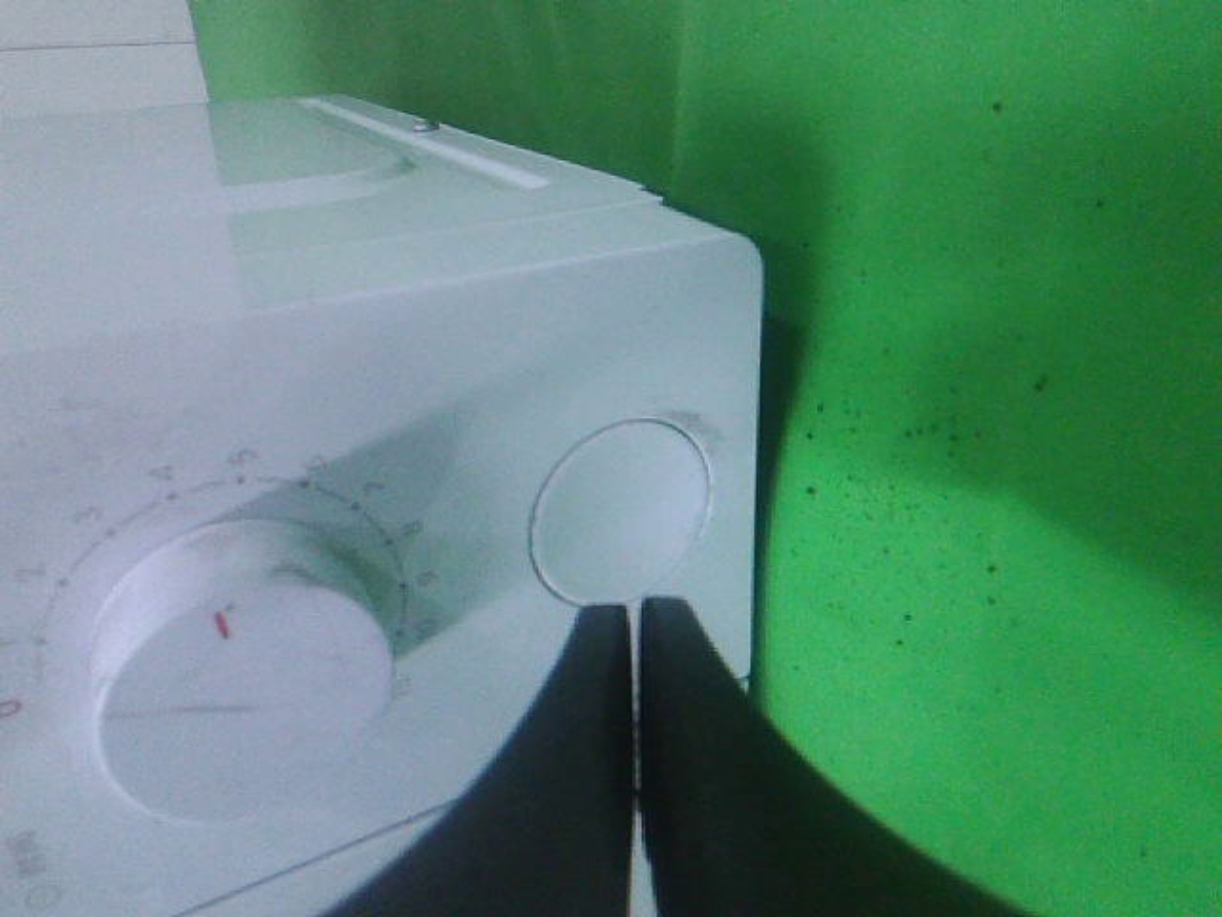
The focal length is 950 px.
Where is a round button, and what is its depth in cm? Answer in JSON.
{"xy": [243, 654], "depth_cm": 12.0}
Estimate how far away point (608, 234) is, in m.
0.157
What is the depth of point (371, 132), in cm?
26.7
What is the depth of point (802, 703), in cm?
18.7
